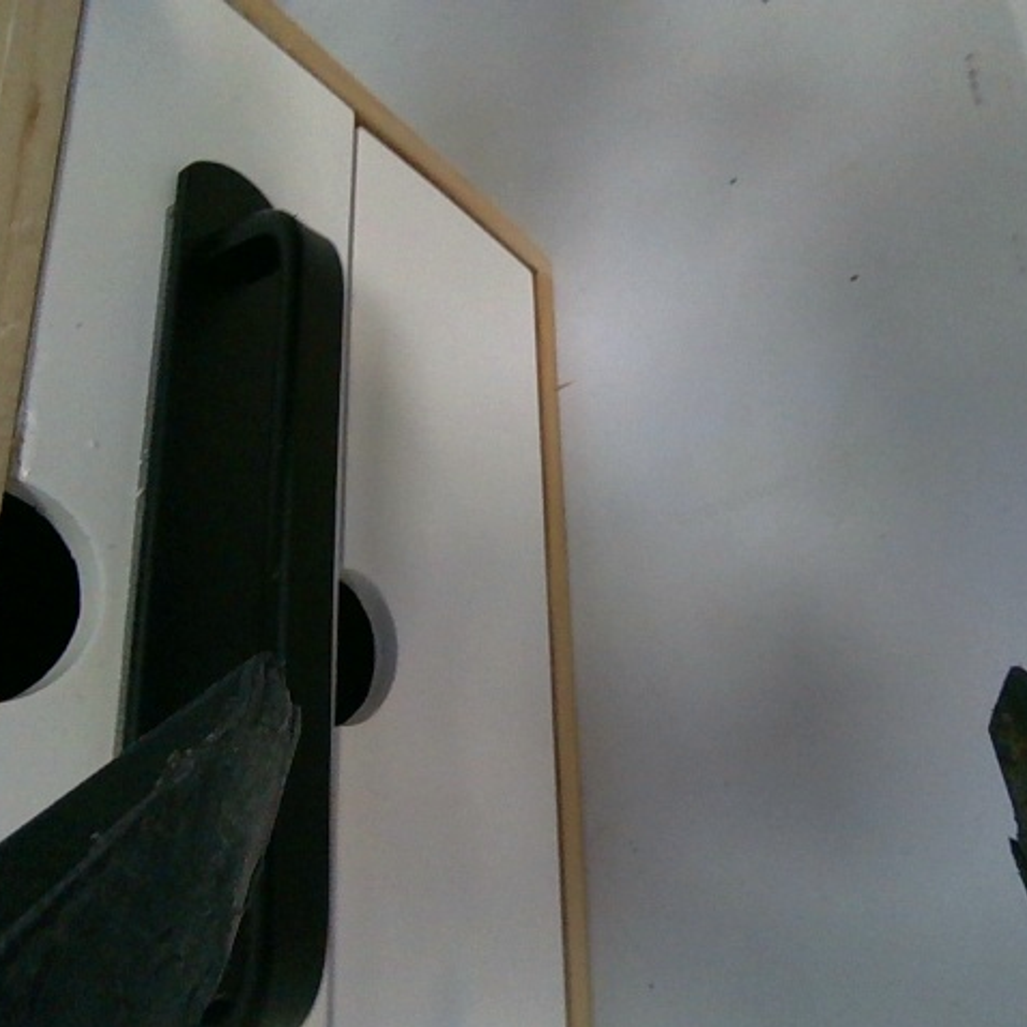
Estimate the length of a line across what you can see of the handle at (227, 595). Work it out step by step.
Actual span ≈ 4.3 cm
Edge pixels: (136, 593), (335, 599)
Span in the image = sqrt((335 - 136)^2 + (599 - 593)^2) = 199 px
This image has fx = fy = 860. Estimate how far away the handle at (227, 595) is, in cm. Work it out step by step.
Distance = focal length * actual span / span in the image = 860 * 4.3 / 199 = 18.6 cm
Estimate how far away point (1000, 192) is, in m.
0.28
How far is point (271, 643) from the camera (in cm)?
16.8
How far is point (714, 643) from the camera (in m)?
0.30
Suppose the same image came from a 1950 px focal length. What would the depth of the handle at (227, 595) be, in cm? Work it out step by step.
Distance = focal length * actual span / span in the image = 1950 * 4.3 / 199 = 42.1 cm
